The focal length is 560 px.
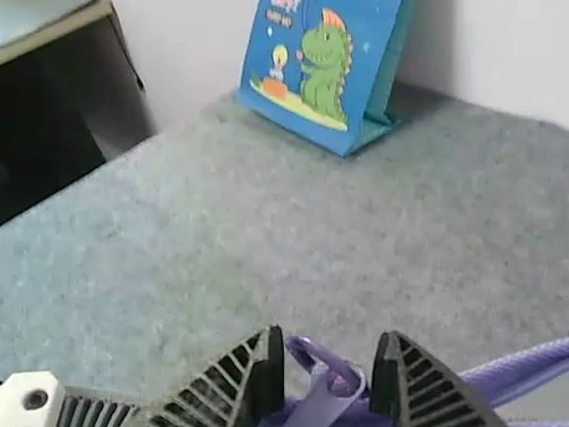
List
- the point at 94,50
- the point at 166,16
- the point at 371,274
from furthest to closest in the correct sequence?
the point at 94,50 > the point at 166,16 > the point at 371,274

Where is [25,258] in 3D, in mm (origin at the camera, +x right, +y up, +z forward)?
(-249, -44, 567)

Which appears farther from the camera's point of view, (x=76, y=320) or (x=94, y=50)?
(x=94, y=50)

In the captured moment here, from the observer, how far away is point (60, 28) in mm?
1222

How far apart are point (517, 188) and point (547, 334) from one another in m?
0.156

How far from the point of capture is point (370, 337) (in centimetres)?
39.5

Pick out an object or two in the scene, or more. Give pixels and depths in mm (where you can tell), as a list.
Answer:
- purple-trimmed clear plastic pouch (568, 402)
- gift bag (331, 39): 577 mm

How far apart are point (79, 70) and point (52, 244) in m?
1.060

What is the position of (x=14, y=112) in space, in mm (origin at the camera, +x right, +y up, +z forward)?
(-693, 258, 1529)

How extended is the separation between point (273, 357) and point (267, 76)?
1.882 feet

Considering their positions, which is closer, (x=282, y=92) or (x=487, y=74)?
(x=487, y=74)

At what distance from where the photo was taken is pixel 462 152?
0.534 metres

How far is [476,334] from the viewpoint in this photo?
1.232 ft

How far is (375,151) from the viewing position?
570 mm

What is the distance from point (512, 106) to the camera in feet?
1.832

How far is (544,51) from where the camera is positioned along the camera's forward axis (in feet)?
1.641

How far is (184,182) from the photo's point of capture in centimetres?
60.6

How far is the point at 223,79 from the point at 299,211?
0.572m
